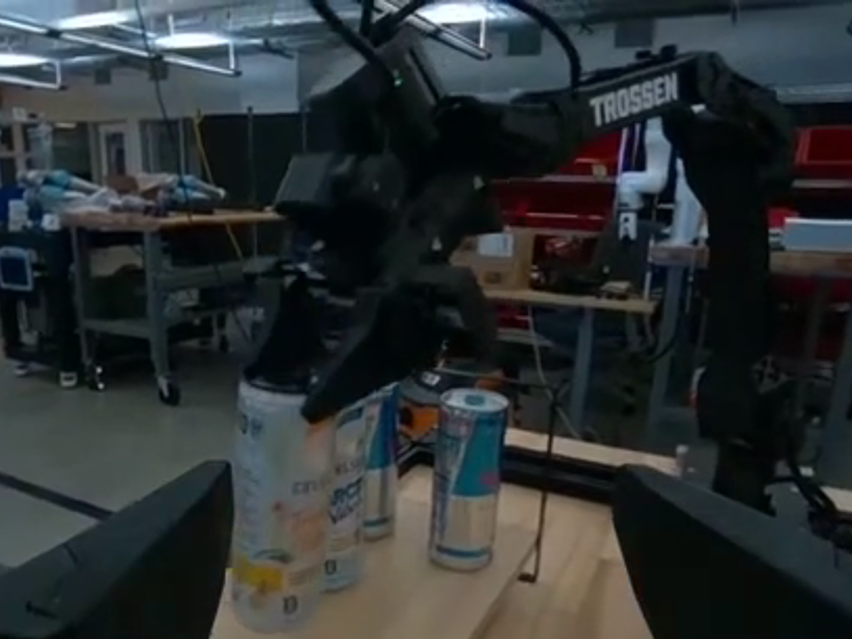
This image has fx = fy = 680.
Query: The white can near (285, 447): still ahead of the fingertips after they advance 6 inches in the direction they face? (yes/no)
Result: Yes
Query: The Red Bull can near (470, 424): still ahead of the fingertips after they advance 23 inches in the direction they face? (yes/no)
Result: No
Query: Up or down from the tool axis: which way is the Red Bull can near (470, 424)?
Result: Down
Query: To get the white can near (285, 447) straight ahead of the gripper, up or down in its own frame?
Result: Down
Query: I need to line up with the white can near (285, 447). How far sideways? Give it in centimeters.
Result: 6.5 centimeters to the left
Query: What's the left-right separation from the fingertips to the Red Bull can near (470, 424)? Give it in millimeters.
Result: 55 millimeters to the right
